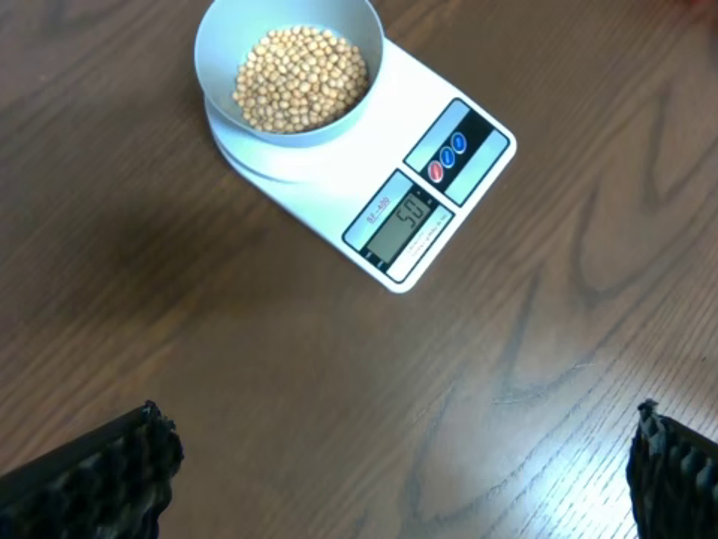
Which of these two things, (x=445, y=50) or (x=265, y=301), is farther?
(x=445, y=50)

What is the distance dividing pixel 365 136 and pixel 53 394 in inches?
11.51

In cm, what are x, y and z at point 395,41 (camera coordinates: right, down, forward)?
(3.1, -19.0, 40.2)

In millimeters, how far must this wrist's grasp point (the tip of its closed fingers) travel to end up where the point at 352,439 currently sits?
269

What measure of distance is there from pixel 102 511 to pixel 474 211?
0.328 m

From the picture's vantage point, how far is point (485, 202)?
1.223ft

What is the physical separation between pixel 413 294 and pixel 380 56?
166 mm

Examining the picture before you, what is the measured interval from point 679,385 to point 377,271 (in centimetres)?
24.1

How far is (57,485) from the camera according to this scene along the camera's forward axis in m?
0.071

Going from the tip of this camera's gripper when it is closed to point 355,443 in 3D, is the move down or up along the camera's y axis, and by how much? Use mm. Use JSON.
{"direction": "down", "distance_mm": 90}

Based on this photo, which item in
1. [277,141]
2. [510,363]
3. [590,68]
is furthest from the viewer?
[590,68]

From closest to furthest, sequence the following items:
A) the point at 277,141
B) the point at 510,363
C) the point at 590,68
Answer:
the point at 277,141 → the point at 510,363 → the point at 590,68

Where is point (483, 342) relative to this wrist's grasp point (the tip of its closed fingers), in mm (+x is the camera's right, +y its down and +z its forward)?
(85, 20, 259)

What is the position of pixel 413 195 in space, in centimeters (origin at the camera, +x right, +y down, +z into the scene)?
(4.1, -5.5, 35.7)

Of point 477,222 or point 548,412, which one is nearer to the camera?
point 548,412

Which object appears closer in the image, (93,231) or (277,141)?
(277,141)

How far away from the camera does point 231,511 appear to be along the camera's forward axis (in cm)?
34.6

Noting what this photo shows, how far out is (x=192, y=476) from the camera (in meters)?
0.352

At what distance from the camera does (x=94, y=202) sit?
15.51 inches

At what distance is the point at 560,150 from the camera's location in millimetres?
377

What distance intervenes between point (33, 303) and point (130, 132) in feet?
0.485

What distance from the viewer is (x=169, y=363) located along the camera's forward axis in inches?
14.47

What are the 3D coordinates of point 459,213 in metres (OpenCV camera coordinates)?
(0.076, -0.042, 0.357)

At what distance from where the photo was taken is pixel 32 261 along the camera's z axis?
0.389m

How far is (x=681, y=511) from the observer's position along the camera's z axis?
78 millimetres

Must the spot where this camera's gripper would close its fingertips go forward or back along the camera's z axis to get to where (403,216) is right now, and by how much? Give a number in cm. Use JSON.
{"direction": "forward", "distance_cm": 26.0}

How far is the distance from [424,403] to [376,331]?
63 mm
